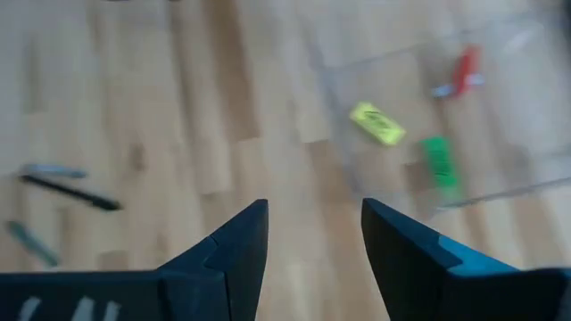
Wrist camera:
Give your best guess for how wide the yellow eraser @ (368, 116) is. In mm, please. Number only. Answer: 22
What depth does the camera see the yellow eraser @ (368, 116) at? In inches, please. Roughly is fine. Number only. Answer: 12
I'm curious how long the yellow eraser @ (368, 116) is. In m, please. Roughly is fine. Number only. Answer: 0.06
